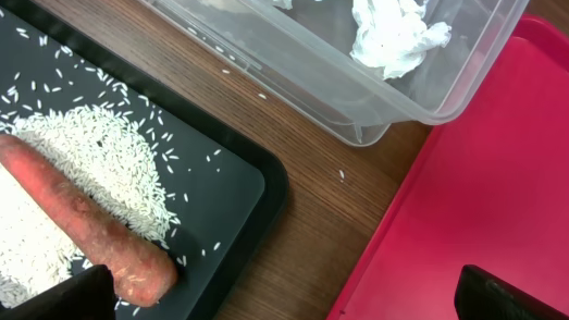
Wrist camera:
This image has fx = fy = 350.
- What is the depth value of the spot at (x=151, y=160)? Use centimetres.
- About 25.3 cm
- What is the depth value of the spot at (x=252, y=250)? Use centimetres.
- About 25.5 cm
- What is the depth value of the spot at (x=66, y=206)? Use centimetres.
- About 22.0 cm
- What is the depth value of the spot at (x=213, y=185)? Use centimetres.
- About 26.1 cm
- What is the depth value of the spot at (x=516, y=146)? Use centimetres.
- About 30.9 cm
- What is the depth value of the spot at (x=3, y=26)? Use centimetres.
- About 24.2 cm
